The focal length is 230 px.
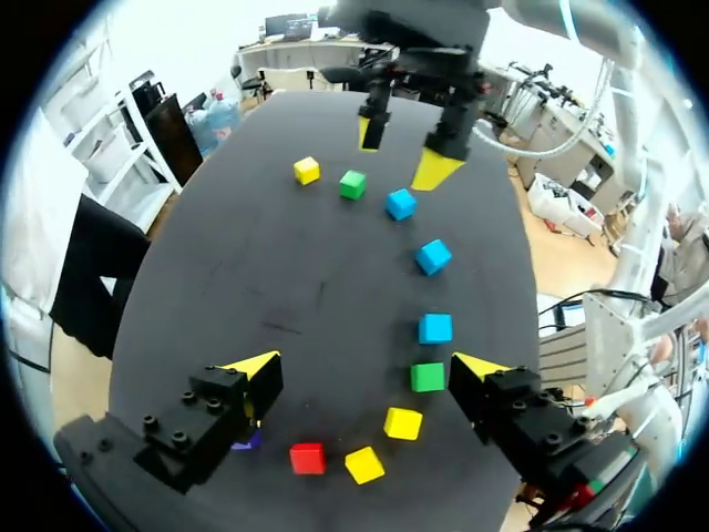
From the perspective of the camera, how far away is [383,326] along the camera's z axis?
0.897ft

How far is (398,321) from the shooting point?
27.7 centimetres

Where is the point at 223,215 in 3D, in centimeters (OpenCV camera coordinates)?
(-23.5, -9.2, 32.8)

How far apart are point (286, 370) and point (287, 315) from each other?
0.068 metres

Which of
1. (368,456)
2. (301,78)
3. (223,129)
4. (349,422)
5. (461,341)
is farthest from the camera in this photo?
(223,129)

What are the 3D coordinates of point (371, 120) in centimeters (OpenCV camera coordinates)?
(0.6, -14.9, 19.6)

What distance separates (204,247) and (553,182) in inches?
86.07

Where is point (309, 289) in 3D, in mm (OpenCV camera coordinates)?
(-70, 24, 287)

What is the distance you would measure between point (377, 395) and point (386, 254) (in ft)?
0.596

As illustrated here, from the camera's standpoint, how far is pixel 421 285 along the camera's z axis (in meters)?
0.300

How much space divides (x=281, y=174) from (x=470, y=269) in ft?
1.154

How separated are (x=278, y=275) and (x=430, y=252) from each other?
199 millimetres

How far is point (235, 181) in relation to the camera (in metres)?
0.364

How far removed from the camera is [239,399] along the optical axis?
0.211ft

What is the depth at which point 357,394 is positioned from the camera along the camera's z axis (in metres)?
0.237

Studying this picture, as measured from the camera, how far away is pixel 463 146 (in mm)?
130

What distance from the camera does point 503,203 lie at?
1.269 feet

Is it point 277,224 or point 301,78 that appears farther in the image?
point 301,78

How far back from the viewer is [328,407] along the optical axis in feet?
0.748

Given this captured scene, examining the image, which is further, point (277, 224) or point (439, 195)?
point (439, 195)

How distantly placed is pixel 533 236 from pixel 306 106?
1.615 meters

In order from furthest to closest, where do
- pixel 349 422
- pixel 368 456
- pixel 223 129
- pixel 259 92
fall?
pixel 259 92 → pixel 223 129 → pixel 349 422 → pixel 368 456

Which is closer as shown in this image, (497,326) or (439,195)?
(497,326)
